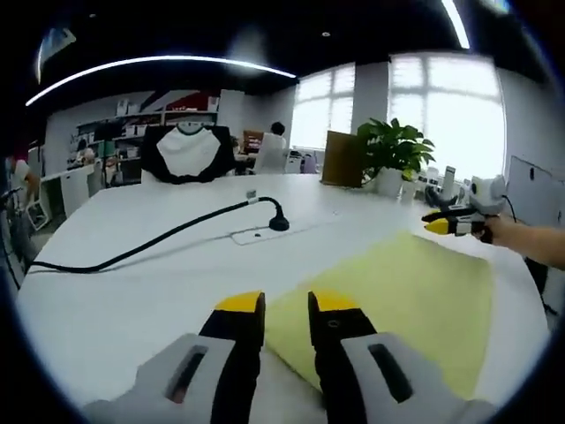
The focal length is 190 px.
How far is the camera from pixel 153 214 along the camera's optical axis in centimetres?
33.4

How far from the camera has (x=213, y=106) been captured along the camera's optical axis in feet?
13.050

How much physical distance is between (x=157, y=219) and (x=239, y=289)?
26.4 cm

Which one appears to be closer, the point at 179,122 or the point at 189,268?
the point at 189,268

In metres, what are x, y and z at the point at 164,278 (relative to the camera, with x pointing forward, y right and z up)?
(0.170, -0.145, -0.080)

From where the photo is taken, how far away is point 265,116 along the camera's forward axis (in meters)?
4.961

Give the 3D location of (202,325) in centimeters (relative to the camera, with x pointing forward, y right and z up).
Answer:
(12.6, -7.6, -10.1)

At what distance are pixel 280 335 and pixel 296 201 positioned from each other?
408 mm

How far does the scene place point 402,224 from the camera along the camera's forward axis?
406 millimetres

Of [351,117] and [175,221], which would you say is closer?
[175,221]

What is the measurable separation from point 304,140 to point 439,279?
3890 millimetres

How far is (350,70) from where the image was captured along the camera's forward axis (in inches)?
96.07

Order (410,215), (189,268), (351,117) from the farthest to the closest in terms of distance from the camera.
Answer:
(351,117)
(410,215)
(189,268)

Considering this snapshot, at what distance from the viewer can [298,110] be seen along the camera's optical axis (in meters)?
3.753

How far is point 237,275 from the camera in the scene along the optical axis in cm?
20.3

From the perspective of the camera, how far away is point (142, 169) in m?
0.612

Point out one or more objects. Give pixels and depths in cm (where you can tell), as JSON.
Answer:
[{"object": "white desk", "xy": [131, 273]}, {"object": "flat pale-yellow rectangular template sheet", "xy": [398, 296], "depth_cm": 16.8}, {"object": "black gooseneck microphone", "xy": [280, 224], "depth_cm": 32.6}]

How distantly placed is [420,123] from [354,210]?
89.57 inches
